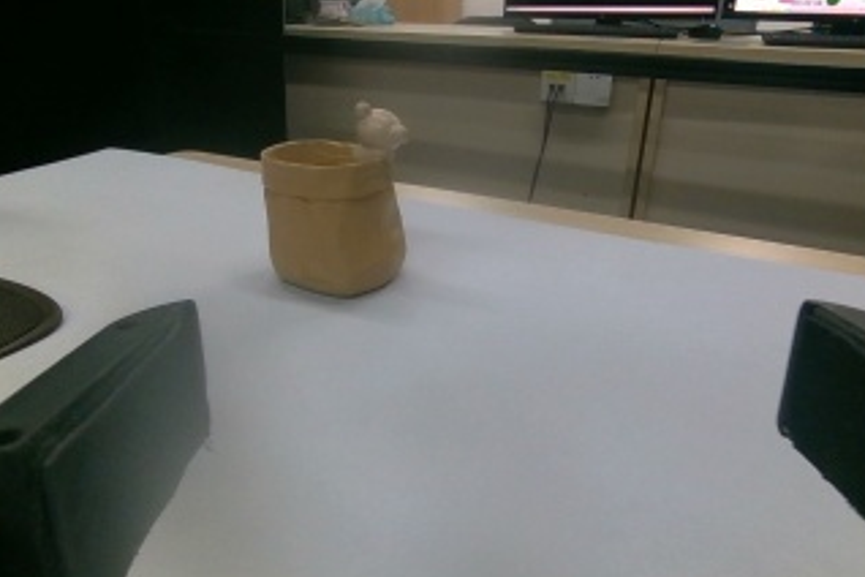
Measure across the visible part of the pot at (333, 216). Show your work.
True span ≈ 7.6 cm
Edge pixels: (265, 201), (395, 201)
Span in pixels = 395 - 265 = 130 px
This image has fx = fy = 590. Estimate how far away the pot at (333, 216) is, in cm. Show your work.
Distance from the camera = focal length · true span / span in pixels = 590 · 7.6 / 130 = 34.5 cm
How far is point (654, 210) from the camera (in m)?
1.48
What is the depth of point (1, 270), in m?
0.38
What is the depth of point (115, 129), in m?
1.06
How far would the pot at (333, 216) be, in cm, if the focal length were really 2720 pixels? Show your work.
Distance from the camera = focal length · true span / span in pixels = 2720 · 7.6 / 130 = 159.0 cm
